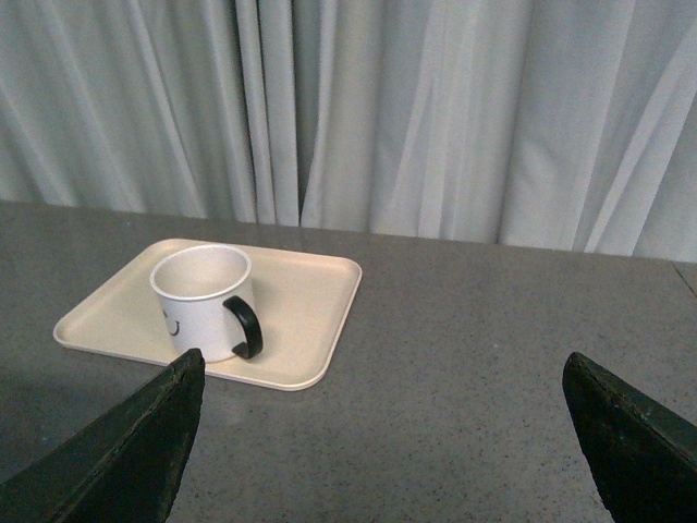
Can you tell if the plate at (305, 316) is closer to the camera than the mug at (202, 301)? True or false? false
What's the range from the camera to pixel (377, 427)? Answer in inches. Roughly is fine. 15
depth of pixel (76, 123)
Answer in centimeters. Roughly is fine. 68
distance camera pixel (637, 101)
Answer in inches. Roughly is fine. 19
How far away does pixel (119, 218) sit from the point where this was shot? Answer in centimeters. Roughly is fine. 74
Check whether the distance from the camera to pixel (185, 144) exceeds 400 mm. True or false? true
